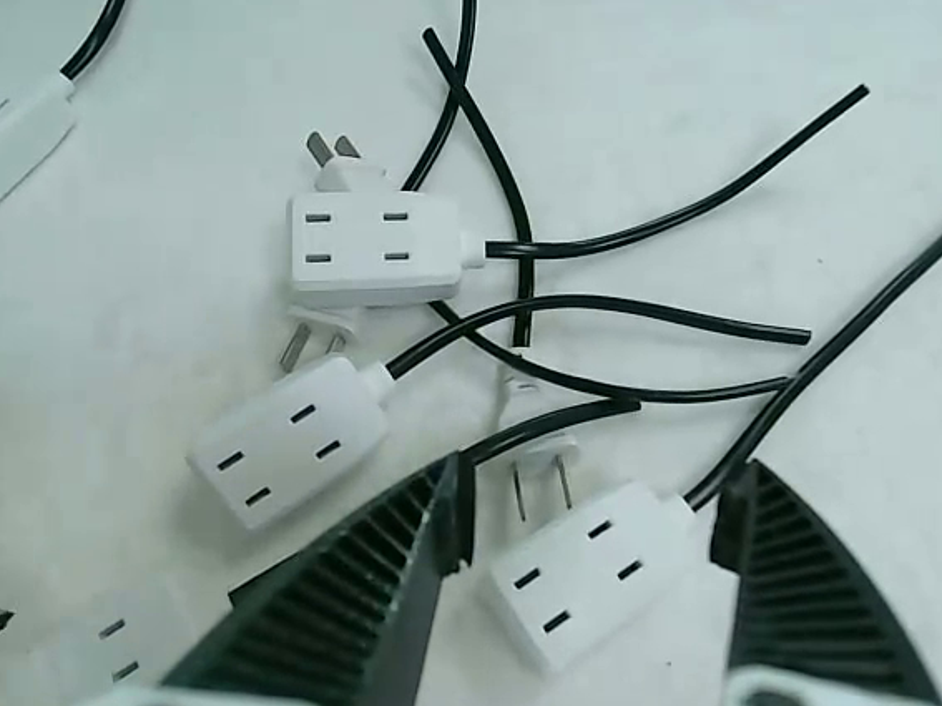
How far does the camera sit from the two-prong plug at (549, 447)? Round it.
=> 21 centimeters.
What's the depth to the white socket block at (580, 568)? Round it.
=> 18 centimeters.
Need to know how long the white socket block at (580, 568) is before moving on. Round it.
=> 6 centimeters.
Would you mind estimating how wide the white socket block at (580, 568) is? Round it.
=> 3 centimeters.
